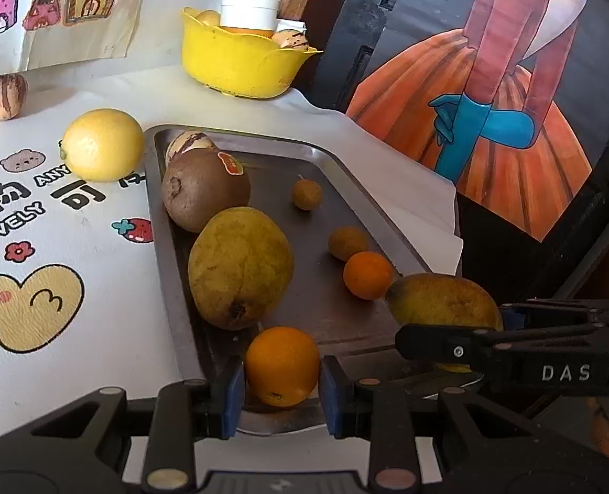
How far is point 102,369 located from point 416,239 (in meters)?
0.298

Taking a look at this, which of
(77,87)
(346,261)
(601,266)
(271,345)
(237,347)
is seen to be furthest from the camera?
(601,266)

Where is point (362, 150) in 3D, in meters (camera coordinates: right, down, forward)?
(0.083, -0.137, 0.534)

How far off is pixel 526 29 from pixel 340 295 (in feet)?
2.597

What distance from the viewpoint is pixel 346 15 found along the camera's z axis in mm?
739

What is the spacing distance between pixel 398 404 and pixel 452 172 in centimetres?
86.7

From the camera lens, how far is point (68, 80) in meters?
0.376

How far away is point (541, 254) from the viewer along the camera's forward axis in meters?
0.894

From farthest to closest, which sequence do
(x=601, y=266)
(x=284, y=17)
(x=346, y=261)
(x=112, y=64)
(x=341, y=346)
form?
(x=601, y=266)
(x=284, y=17)
(x=112, y=64)
(x=346, y=261)
(x=341, y=346)

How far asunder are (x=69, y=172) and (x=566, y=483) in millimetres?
320

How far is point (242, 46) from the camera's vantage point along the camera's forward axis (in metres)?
0.440

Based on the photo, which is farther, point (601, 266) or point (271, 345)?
point (601, 266)

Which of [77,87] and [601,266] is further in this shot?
[601,266]

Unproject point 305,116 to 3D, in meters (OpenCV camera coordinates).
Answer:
(0.003, -0.194, 0.557)

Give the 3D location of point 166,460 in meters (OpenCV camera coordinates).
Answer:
(-0.025, 0.039, 0.061)

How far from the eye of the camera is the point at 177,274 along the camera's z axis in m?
0.195

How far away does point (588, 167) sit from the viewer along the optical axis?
75.0 cm

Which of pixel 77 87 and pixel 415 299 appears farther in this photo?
pixel 77 87

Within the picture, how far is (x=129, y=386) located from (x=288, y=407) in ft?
0.234

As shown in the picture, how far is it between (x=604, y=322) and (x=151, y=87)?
1.701 feet

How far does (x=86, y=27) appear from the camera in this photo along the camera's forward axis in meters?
0.349

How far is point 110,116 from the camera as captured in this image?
0.236 meters

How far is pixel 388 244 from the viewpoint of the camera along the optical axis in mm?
325
